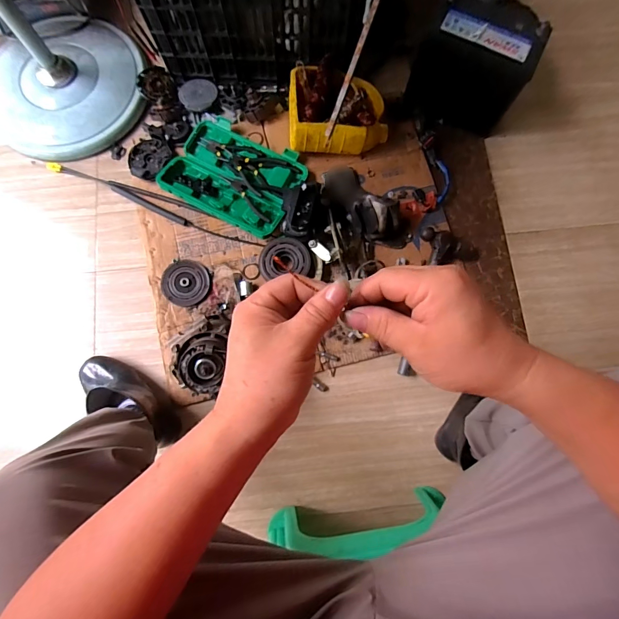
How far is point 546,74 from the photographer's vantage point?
0.96 metres

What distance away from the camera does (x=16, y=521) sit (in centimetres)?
31.8

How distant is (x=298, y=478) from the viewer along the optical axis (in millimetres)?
752

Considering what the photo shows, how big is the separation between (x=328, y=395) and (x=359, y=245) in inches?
13.18

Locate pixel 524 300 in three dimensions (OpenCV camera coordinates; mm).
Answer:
(491, -20, 845)

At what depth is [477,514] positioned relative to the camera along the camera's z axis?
40.5 cm

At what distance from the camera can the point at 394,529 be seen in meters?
0.59

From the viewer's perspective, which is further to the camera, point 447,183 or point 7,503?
point 447,183

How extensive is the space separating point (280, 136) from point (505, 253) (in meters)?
0.60

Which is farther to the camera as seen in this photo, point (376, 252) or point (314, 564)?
point (376, 252)

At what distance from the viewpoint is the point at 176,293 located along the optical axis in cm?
82.0

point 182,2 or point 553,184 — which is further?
point 553,184

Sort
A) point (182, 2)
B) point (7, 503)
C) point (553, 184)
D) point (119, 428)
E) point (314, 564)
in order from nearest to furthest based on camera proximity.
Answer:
point (7, 503) → point (314, 564) → point (119, 428) → point (182, 2) → point (553, 184)

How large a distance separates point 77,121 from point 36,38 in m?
0.17

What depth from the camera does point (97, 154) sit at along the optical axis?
0.92 metres

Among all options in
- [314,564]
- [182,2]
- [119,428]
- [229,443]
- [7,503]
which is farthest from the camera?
[182,2]

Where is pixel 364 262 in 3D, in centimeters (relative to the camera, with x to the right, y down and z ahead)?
(12.1, -10.2, 81.1)

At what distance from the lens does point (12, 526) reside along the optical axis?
31.5 centimetres

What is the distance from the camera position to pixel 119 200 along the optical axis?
2.900ft

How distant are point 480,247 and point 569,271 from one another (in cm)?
21.3

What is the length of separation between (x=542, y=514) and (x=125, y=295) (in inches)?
32.89

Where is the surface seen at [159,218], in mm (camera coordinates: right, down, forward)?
(-349, -211, 863)

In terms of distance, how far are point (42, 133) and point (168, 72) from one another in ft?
1.12
